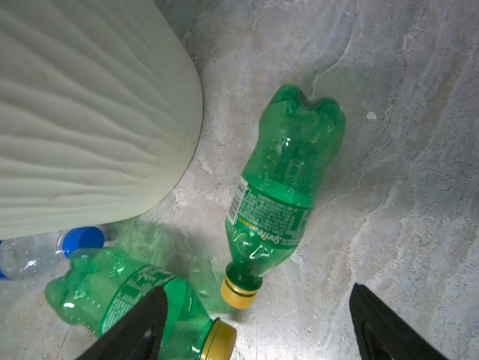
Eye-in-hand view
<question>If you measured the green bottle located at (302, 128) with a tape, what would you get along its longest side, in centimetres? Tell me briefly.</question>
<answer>Roughly 15.3 centimetres.</answer>
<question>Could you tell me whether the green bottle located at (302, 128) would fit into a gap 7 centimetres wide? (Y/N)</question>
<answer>Y</answer>
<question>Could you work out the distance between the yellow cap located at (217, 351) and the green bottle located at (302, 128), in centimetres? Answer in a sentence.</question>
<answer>I get 15.6 centimetres.</answer>
